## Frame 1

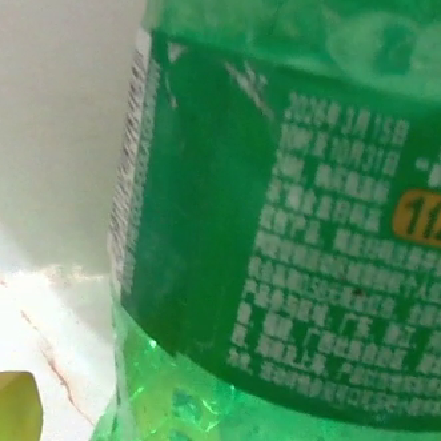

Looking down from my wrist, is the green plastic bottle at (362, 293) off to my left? no
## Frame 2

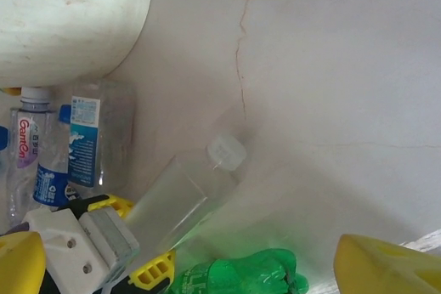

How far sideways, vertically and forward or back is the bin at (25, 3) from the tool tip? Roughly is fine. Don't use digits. left by eleven centimetres, up by five centimetres and forward by seventeen centimetres
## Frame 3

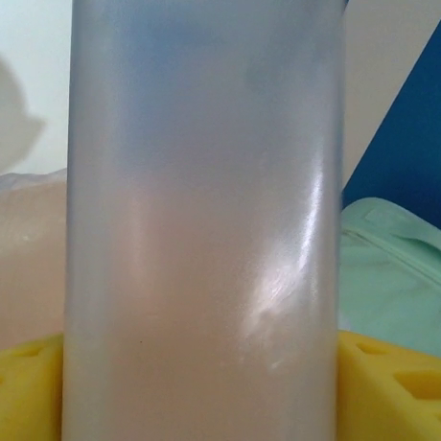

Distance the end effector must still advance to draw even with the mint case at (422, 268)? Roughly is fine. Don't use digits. twenty-five centimetres
